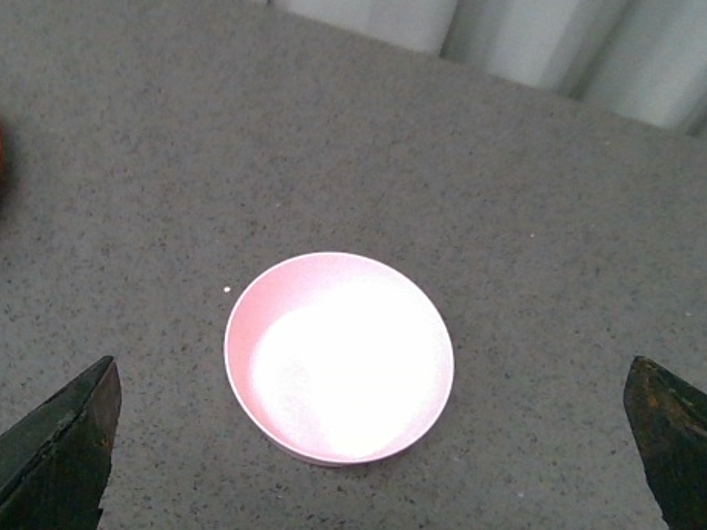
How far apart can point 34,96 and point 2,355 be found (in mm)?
224

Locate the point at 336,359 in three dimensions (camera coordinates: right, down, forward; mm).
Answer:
(-11, 57, 375)

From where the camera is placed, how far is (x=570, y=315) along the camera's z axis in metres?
0.426

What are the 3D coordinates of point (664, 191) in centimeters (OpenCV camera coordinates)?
(25.4, -6.1, 51.5)

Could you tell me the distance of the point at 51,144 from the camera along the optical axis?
43.2 centimetres

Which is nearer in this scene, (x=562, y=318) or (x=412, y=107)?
(x=562, y=318)

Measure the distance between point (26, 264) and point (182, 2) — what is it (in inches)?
12.14

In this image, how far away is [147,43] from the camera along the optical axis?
51.3 centimetres

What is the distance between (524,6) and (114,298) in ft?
1.374

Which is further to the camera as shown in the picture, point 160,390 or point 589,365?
point 589,365

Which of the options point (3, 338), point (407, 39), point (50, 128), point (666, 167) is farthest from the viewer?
point (407, 39)

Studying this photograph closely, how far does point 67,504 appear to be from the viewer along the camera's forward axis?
82 mm

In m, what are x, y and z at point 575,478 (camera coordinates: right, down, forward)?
(0.125, 0.120, 0.361)

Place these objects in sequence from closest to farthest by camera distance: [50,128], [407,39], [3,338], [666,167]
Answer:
[3,338] → [50,128] → [666,167] → [407,39]

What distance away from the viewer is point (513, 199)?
47.9cm

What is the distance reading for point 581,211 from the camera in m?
0.484

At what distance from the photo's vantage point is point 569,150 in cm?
52.5

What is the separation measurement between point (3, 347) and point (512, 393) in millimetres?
302

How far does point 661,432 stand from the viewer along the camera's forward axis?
95 mm

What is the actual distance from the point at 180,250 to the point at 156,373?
0.087 metres

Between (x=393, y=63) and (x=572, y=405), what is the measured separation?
1.077ft

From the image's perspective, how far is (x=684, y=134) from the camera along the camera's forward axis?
568 mm

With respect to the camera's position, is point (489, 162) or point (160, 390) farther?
point (489, 162)
